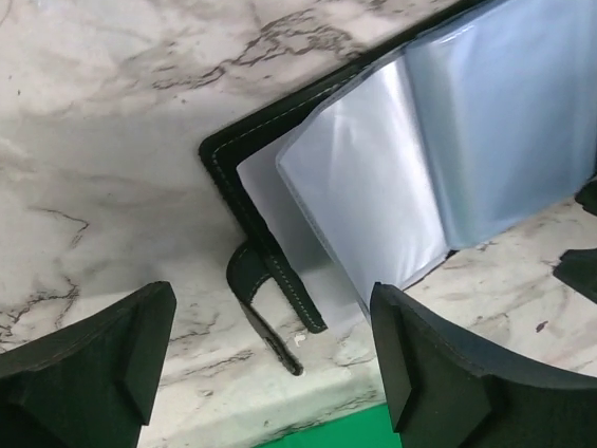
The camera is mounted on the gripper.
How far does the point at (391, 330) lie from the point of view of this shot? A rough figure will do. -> 12cm
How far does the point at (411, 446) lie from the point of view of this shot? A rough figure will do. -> 10cm
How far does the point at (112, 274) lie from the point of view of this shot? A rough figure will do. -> 15cm
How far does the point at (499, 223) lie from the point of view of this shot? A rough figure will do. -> 18cm
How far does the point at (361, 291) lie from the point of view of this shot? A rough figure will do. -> 17cm
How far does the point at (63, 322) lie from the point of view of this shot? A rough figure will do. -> 15cm
